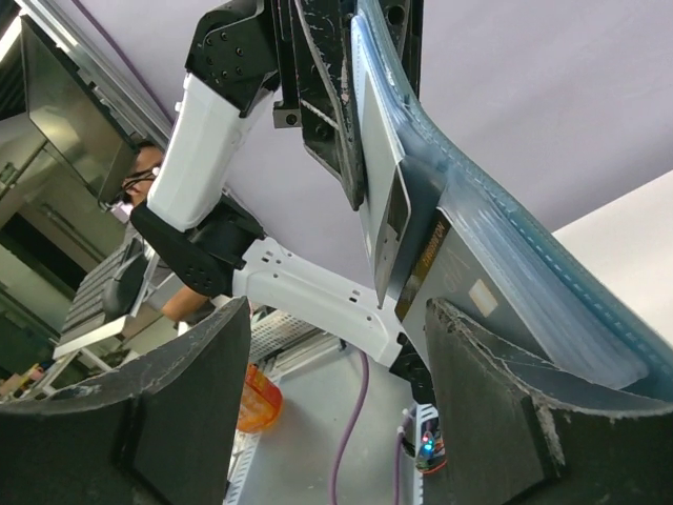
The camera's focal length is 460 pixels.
The front-to-back separation from the card holder at pixel (529, 274) back to the pale grey credit card at pixel (376, 137) is 4.3 centimetres.
Point (43, 267) has a depth from the camera of 476.7 centimetres.
The picture puts point (186, 65) at a depth of 33.4 centimetres.
In camera coordinates, point (384, 263) has a depth of 16.9 centimetres.
From the lens, point (78, 170) is about 82.3 centimetres away.
